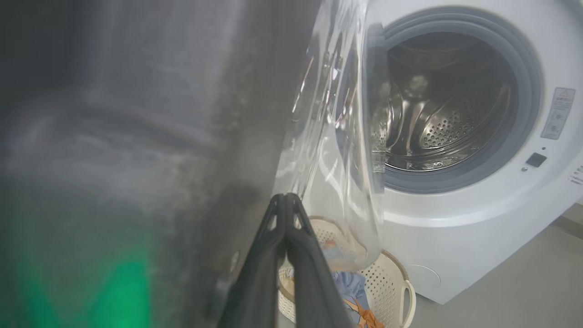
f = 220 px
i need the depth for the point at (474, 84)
around 35.8cm

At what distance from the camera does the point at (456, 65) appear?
around 35.6cm

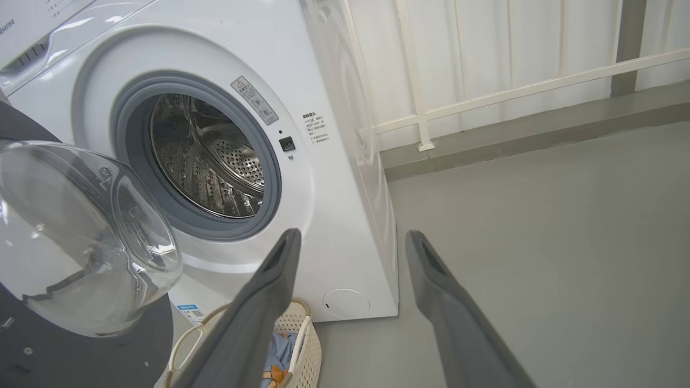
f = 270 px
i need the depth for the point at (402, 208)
around 96.4cm

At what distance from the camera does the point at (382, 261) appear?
around 50.0cm

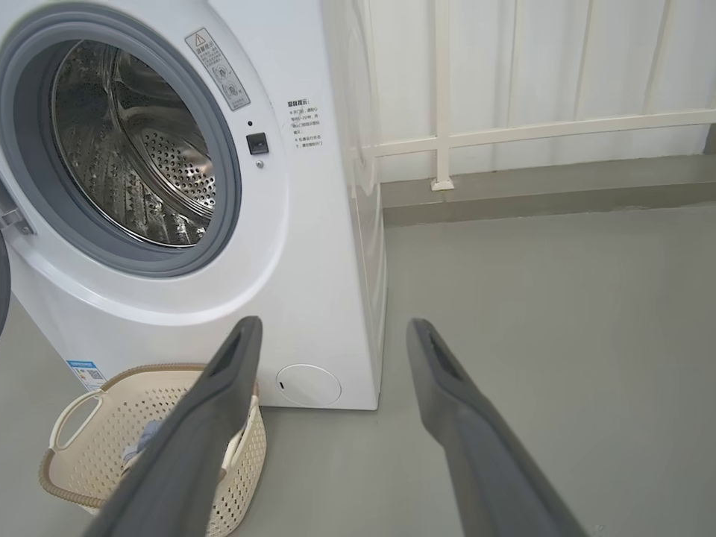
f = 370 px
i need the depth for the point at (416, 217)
around 113.3cm

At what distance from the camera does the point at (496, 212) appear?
around 110.2cm

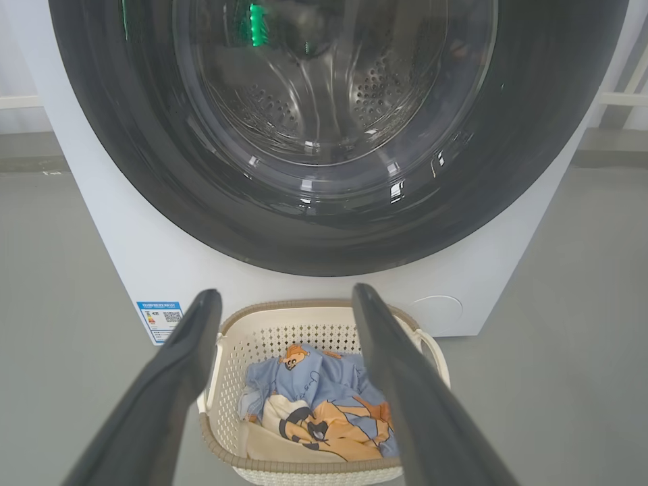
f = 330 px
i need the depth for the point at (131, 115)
around 30.0cm

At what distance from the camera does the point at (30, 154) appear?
around 92.8cm

